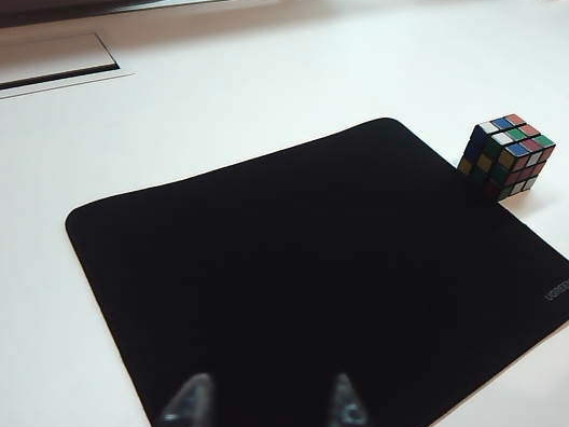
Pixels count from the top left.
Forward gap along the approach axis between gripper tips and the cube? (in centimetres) ~36.6 cm.
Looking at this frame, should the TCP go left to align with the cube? No.
